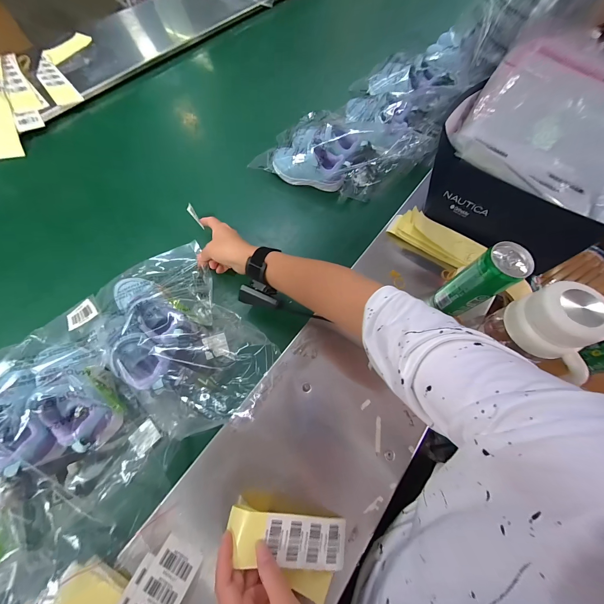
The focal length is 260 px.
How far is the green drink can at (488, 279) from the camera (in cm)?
39.7
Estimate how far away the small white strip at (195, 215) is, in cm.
51.4
